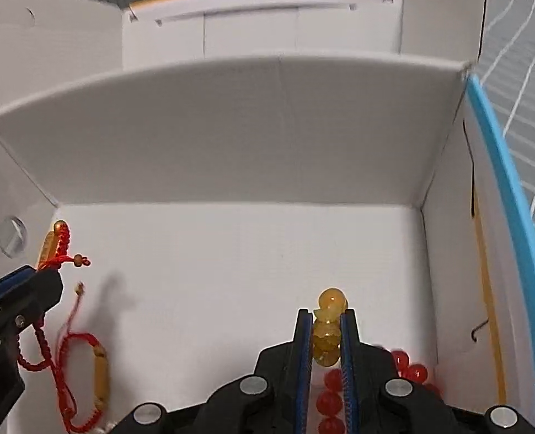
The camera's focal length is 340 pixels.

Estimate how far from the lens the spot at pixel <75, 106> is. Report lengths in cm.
approx. 18.7 cm

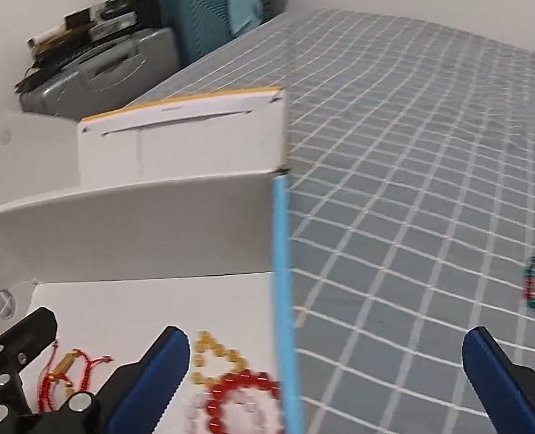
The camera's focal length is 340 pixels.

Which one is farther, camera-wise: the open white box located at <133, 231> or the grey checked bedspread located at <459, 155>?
the grey checked bedspread

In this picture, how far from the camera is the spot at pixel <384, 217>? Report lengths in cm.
approx. 37.3 cm

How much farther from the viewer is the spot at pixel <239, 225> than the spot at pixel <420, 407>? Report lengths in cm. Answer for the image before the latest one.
approx. 18.5 cm

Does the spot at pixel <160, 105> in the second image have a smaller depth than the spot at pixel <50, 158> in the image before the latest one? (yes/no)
no

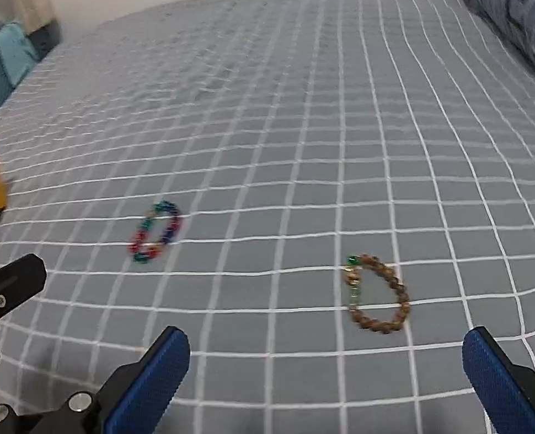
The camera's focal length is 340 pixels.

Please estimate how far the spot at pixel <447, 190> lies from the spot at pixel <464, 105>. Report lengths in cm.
approx. 21.8 cm

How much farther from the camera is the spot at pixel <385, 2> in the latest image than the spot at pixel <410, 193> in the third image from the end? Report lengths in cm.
51.9 cm

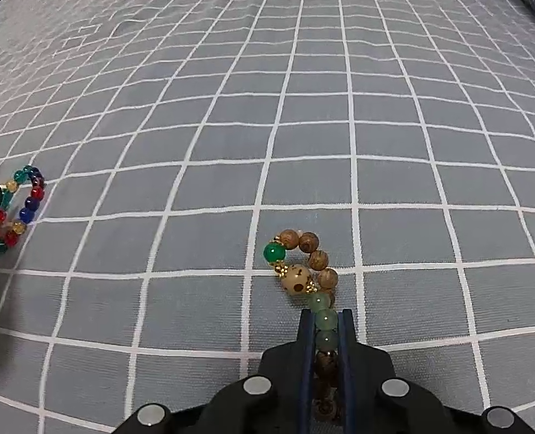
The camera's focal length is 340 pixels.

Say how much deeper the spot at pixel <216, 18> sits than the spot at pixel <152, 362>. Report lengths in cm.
approx. 23.4 cm

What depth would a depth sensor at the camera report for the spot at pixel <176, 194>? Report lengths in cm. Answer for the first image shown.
approx. 25.6 cm

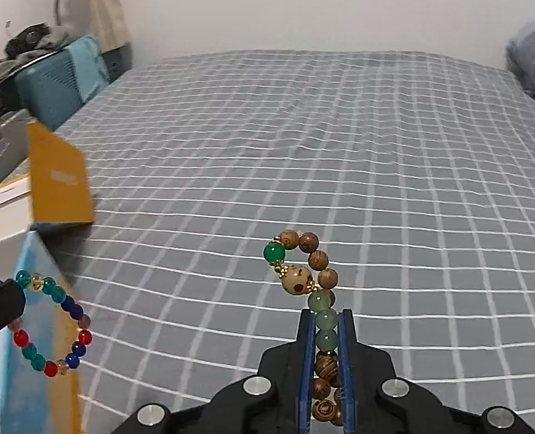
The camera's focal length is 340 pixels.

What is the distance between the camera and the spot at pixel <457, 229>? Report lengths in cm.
approx. 41.0 cm

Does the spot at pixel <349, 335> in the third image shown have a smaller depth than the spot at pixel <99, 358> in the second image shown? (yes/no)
yes

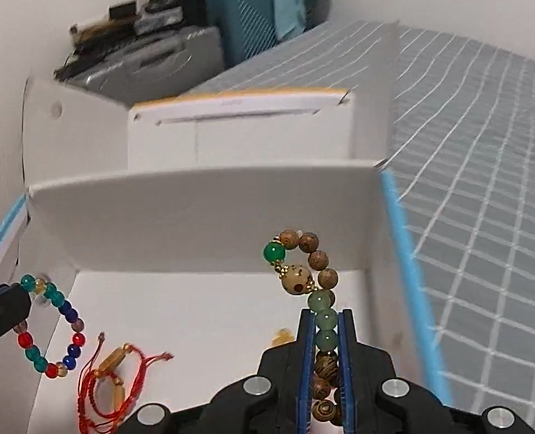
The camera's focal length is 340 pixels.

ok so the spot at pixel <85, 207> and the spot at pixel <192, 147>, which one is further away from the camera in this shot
the spot at pixel <192, 147>

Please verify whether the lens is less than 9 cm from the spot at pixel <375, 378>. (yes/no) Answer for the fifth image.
yes

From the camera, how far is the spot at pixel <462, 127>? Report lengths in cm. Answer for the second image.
approx. 52.9 cm

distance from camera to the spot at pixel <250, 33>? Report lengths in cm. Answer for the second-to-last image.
approx. 108.1 cm

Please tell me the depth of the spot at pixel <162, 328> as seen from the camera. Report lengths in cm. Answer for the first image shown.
approx. 21.1 cm

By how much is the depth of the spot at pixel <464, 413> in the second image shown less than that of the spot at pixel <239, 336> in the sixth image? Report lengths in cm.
7.7 cm

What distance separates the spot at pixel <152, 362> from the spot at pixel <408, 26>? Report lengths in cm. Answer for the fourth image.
approx. 40.6 cm

